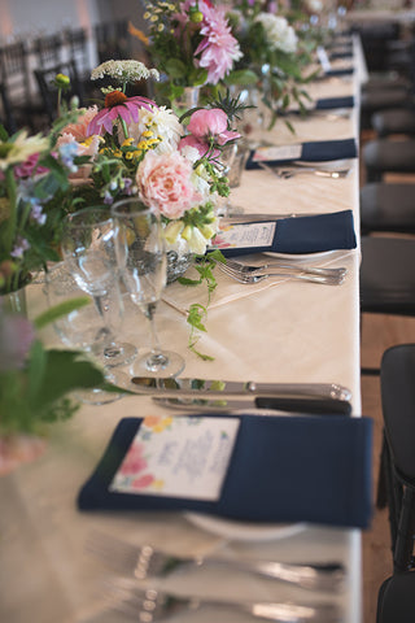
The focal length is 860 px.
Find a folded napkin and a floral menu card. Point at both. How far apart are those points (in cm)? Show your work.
Folded napkin: pixel (267, 474), depth: about 76.0 cm
Floral menu card: pixel (178, 457), depth: about 78.7 cm
Offset in the image plane: about 8.1 cm
Depth offset = 78.7 - 76.0 = 2.7 cm
Straight-line distance = sqrt(offset in the image plane^2 + depth offset^2) = sqrt(8.1^2 + 2.7^2) = 8.5 cm
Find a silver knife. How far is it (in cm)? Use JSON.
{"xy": [235, 387], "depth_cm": 88.8}
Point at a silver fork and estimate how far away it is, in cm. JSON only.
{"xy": [167, 563], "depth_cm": 70.8}
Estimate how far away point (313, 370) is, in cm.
91.3
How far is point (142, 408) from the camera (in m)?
0.882
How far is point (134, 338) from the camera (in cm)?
101.1
